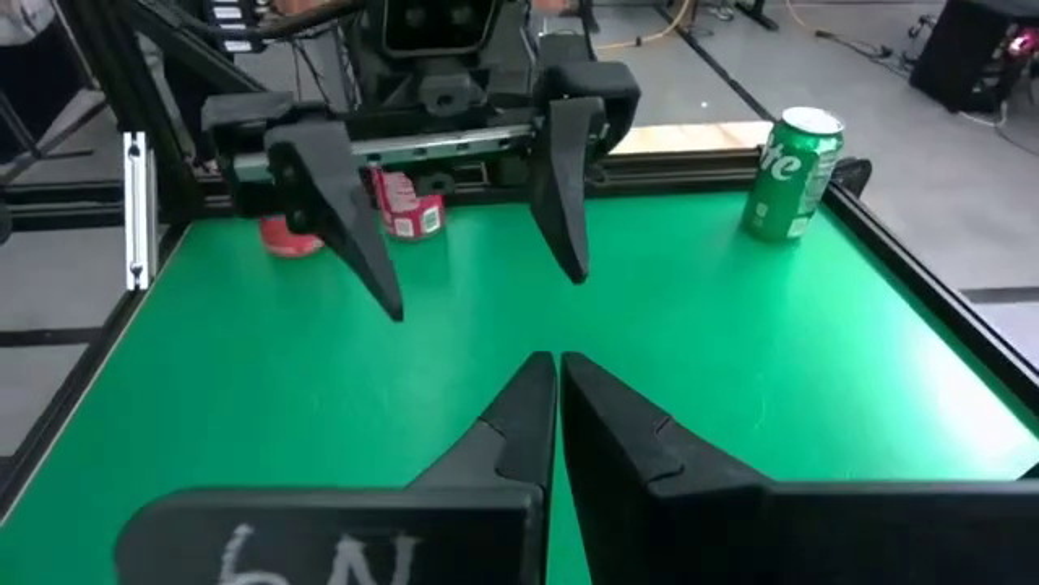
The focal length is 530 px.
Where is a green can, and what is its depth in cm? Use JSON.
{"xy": [806, 138], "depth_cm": 47.7}
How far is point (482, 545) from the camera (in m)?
0.03
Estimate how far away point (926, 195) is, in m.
2.15
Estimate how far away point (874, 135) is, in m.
2.55
